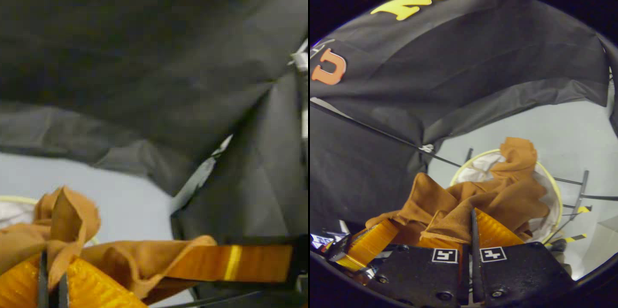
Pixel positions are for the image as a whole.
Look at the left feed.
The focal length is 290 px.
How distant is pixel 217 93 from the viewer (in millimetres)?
986

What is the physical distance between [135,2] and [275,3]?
0.472 metres

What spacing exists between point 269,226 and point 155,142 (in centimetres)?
58.5

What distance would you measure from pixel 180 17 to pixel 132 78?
0.862ft

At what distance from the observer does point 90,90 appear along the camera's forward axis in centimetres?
83.8

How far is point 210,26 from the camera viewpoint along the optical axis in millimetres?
770

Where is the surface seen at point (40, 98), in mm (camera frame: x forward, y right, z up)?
(798, -342, 193)

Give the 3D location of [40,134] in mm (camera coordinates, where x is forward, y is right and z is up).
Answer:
(911, -387, 73)

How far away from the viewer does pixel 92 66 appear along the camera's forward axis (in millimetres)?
760

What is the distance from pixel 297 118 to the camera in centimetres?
88.6

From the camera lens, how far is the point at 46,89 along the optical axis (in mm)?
773

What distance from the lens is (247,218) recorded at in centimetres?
91.6

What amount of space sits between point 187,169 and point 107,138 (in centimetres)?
40.0

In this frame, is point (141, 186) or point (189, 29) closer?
point (189, 29)

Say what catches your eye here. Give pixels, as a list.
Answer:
- garment [58,224]

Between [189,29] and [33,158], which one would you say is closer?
[189,29]

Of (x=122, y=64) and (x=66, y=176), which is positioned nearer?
(x=122, y=64)

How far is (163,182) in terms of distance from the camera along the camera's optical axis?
1.287 metres
